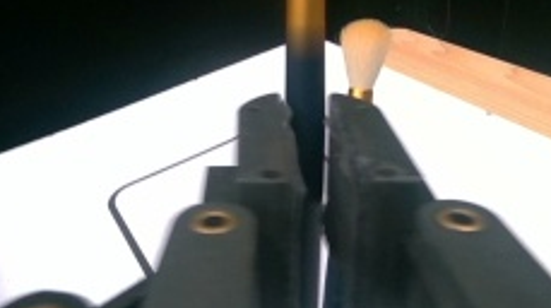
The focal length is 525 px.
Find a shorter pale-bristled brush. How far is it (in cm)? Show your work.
Pixel: (367, 56)
Edge pixels: (345, 51), (383, 64)
Span in pixels = sqrt((383 - 345)**2 + (64 - 51)**2) = 40 px
Actual span ~ 1.1 cm
Depth = focal length * actual span / span in pixels = 525 * 1.1 / 40 = 14.4 cm
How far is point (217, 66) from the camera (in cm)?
118.1
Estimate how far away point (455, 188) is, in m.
0.288
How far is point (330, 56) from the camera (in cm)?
46.2
